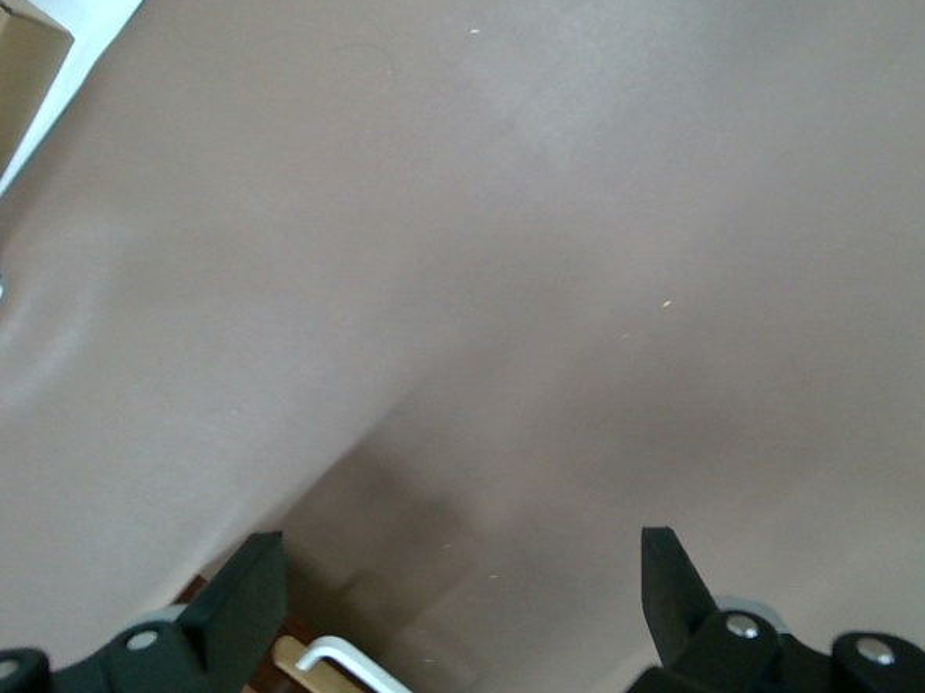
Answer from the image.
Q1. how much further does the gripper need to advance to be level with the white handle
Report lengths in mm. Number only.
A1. 260

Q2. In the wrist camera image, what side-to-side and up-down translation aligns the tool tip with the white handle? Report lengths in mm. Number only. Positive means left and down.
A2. 117, 214

